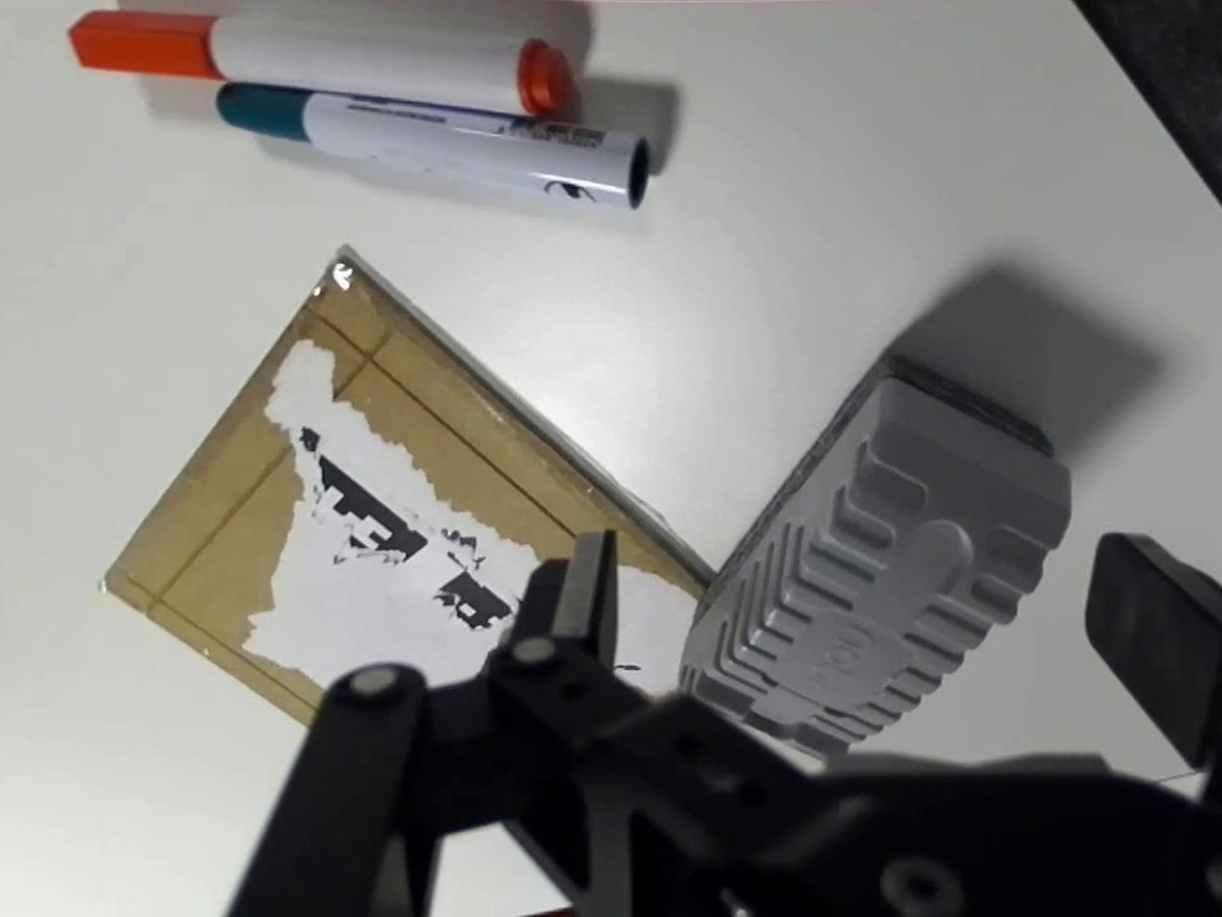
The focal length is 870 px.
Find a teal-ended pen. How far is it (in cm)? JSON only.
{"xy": [563, 161], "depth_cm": 21.4}
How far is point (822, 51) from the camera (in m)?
0.199
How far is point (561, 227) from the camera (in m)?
0.246
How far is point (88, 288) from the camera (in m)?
0.316
